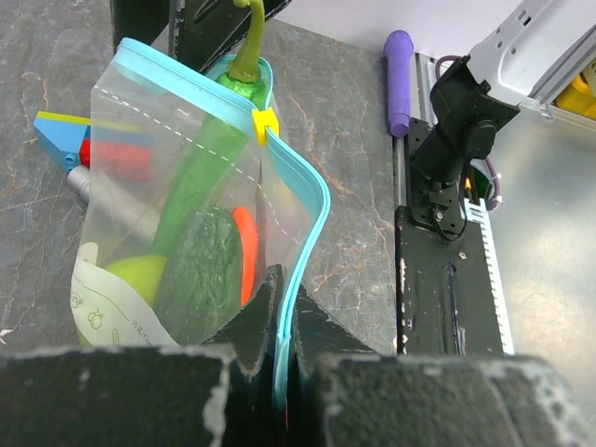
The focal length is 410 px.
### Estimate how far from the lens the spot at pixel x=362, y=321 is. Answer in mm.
400

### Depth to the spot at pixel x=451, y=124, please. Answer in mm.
451

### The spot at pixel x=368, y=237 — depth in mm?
464

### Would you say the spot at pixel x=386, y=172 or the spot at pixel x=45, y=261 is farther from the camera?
spot at pixel x=386, y=172

